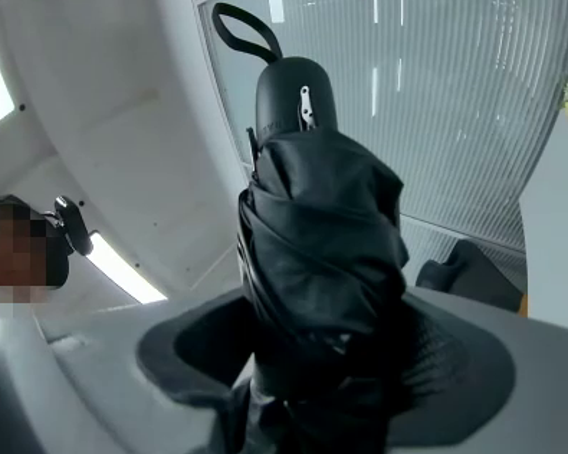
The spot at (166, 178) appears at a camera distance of 7.9ft.
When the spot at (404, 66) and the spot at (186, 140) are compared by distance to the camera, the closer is the spot at (404, 66).
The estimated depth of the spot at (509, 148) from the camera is 1.5ft.
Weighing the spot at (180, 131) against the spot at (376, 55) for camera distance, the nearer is the spot at (376, 55).
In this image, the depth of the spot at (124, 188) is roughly 6.8ft.
